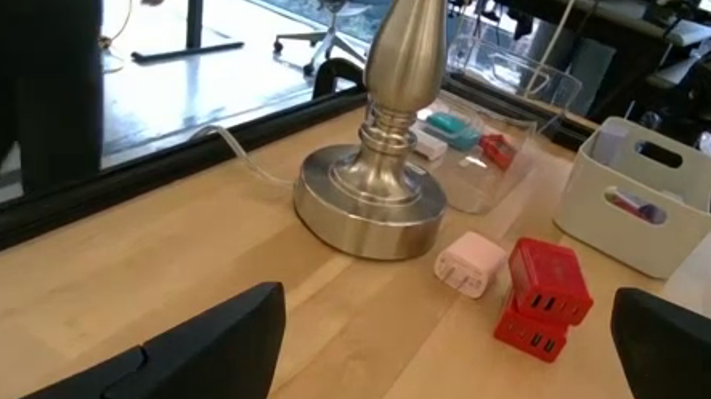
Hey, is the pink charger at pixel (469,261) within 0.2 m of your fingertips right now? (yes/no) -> no
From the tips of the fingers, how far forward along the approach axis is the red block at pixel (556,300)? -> That'd be 0.207 m.
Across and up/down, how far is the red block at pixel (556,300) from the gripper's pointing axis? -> Move the gripper 0.093 m right and 0.113 m down.
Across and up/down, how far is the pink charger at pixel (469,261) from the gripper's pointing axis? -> Go 0.043 m right and 0.111 m down.
